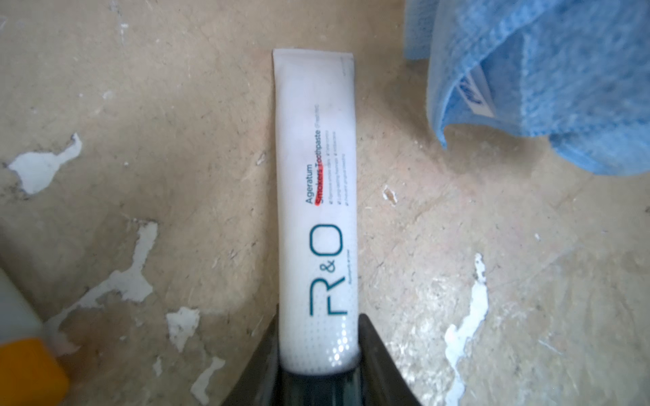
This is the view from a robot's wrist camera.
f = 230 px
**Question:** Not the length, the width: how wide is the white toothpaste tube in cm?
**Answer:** I'd estimate 3.3 centimeters.

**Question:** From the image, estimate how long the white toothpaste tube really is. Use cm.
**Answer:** It's about 14.7 centimeters long.

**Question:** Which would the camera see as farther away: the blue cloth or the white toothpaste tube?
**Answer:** My answer is the white toothpaste tube.

